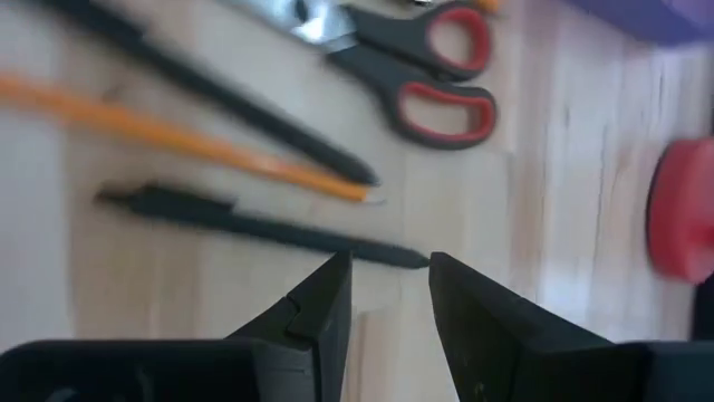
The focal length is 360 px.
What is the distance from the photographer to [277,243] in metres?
0.147

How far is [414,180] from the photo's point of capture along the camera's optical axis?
184 millimetres

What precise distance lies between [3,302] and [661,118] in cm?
46.3

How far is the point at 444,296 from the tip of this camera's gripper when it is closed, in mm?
21

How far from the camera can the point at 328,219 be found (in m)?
0.159

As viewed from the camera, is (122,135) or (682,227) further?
(682,227)

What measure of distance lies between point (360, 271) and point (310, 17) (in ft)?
0.364

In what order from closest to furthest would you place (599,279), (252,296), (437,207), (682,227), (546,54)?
(252,296), (437,207), (546,54), (599,279), (682,227)

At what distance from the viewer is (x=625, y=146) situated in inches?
11.95

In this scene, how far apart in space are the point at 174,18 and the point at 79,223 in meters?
0.074

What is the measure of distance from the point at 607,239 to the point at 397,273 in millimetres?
223

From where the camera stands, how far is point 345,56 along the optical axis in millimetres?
150

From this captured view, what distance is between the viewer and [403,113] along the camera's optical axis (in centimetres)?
16.6

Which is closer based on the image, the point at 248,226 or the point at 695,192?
the point at 248,226

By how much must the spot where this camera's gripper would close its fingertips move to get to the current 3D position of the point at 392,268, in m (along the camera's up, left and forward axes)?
(-0.014, -0.006, 0.072)

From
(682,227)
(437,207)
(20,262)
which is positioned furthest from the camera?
(682,227)

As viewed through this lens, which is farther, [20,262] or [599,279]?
[599,279]

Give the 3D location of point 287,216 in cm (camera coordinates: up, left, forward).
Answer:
(-0.5, 3.0, 14.9)

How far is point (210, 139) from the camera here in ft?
0.428

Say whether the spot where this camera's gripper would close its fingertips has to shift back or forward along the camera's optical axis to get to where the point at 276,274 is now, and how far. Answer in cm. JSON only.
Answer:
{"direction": "forward", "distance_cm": 4.0}

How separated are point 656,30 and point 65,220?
373 millimetres

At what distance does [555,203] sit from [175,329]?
244 millimetres

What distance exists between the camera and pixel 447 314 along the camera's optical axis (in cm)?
9.0

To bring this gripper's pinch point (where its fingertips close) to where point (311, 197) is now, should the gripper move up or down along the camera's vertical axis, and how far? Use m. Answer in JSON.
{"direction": "up", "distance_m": 0.022}

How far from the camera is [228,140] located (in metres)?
0.134

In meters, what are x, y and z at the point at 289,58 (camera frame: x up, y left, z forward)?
(0.058, 0.028, 0.144)

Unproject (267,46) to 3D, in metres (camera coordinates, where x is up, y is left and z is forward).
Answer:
(0.061, 0.036, 0.139)
